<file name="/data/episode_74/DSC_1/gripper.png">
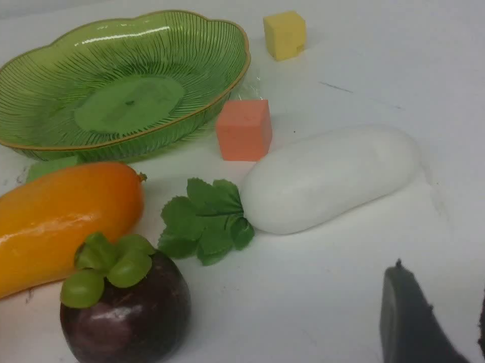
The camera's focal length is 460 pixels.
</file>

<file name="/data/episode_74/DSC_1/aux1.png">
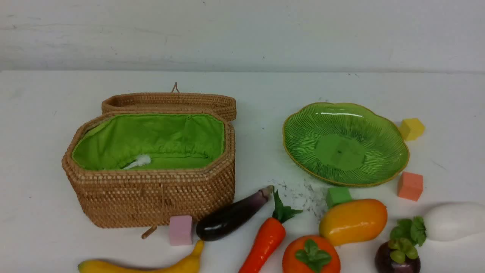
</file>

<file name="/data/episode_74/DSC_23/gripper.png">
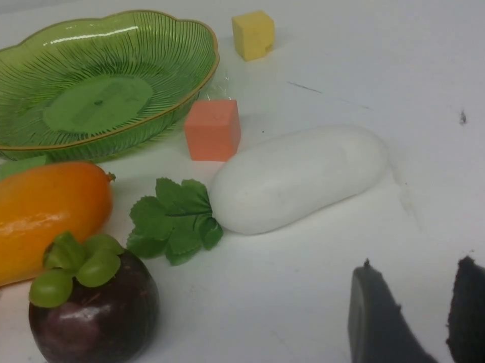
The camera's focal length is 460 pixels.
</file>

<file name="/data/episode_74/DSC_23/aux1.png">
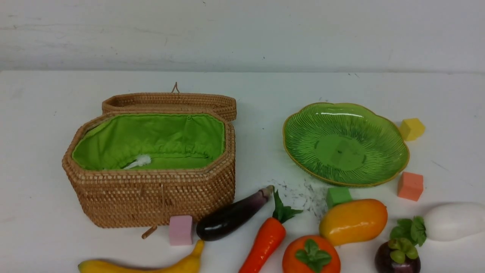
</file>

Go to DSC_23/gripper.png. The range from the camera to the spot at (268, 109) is 420 millimeters.
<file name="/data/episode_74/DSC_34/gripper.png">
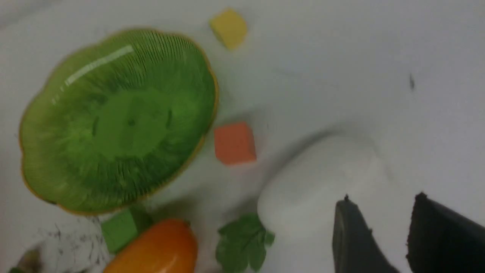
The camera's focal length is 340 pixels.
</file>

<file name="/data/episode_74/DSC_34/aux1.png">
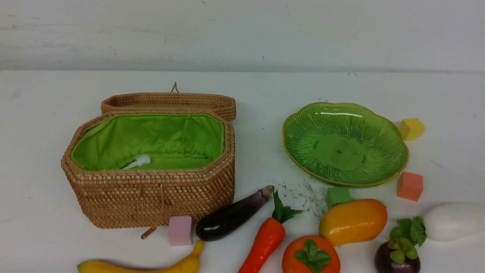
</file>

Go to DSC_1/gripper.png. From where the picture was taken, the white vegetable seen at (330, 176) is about 287 millimeters away.
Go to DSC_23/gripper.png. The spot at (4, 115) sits 451 millimeters from the camera.
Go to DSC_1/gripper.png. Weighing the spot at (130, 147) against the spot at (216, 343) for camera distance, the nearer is the spot at (216, 343).
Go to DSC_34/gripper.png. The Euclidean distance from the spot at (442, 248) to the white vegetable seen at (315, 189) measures 212 millimeters.
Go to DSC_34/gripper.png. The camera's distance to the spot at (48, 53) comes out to 551 millimeters.
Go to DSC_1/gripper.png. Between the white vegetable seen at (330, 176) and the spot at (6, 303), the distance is 219 millimeters.
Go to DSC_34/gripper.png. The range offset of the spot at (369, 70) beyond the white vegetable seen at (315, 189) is 84 millimeters.
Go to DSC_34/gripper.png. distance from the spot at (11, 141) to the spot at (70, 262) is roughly 218 millimeters
